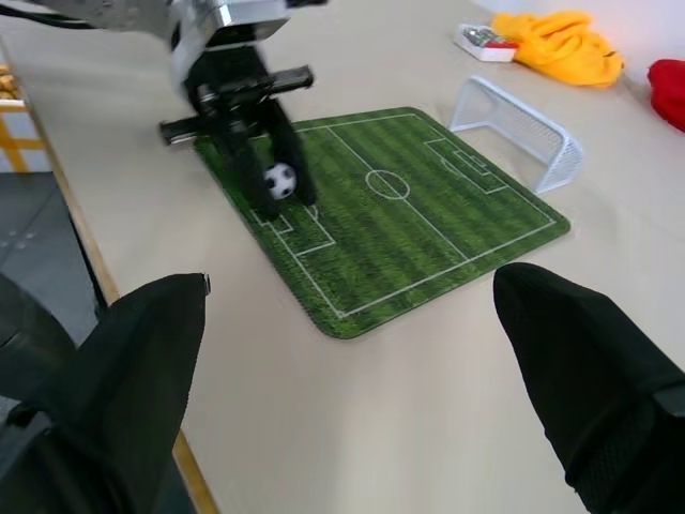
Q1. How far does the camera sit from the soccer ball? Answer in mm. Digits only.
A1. 269

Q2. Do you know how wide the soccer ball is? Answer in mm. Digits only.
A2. 19

